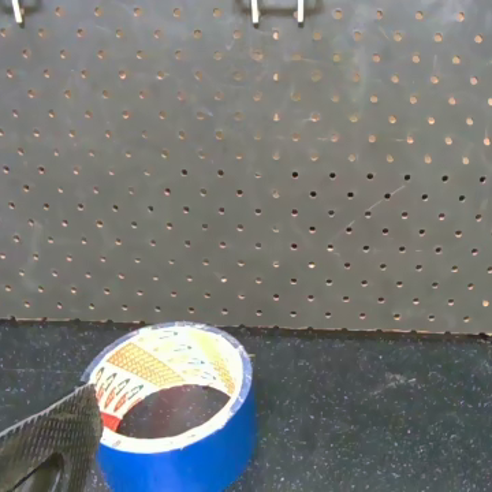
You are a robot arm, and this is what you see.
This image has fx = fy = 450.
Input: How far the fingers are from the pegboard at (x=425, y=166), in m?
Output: 0.230
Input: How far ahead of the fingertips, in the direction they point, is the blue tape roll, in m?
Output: 0.061
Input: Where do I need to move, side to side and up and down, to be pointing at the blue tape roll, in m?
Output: left 0.053 and down 0.110
